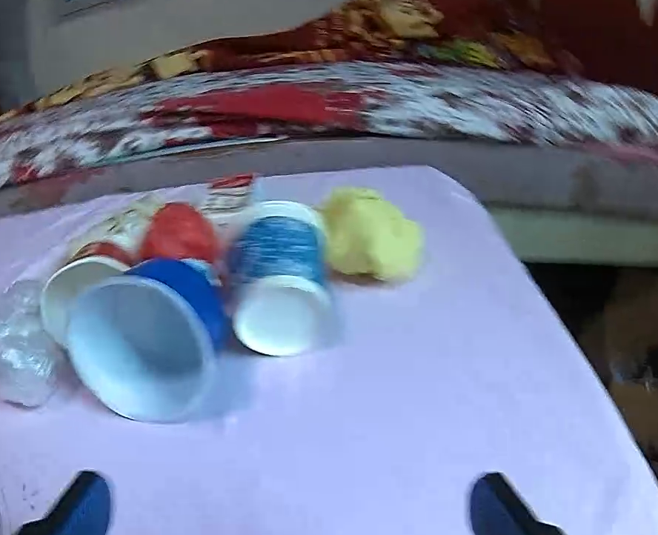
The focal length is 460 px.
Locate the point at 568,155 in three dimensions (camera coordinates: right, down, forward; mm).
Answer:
(370, -187, 625)

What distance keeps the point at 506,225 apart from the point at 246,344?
1.793ft

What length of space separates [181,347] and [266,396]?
53mm

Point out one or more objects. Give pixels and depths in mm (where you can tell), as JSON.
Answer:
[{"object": "red cup", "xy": [77, 281]}, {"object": "pink-clothed table", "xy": [359, 467], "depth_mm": 194}, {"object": "yellow wad", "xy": [373, 241], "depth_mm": 310}]

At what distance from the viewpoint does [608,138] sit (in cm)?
63.7

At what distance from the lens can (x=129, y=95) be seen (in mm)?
944

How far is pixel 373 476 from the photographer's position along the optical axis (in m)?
0.189

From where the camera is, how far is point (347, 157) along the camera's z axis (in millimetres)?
614

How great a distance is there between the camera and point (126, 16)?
1.716 meters

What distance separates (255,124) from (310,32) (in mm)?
1112

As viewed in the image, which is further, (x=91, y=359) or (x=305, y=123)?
(x=305, y=123)

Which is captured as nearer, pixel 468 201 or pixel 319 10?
pixel 468 201

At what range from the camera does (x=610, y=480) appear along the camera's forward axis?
0.172 m

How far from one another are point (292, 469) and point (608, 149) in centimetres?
71.8

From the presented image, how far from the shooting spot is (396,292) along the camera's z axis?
0.321 m

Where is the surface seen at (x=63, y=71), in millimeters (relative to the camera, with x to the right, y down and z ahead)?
(-1217, -1003, 1774)

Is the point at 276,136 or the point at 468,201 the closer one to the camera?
the point at 468,201

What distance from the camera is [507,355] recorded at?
257 mm
